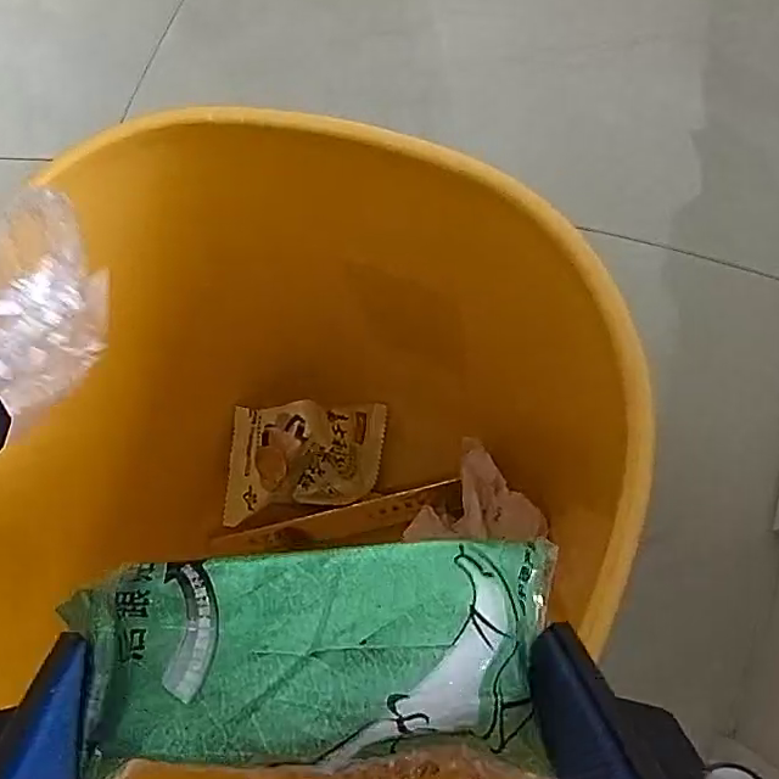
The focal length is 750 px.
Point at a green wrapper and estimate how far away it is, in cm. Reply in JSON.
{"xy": [332, 655], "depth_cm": 10.8}
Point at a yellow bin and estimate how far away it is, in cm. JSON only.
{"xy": [278, 259], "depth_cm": 27.2}
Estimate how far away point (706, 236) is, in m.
0.520
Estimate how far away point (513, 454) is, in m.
0.340
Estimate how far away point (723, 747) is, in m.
0.434
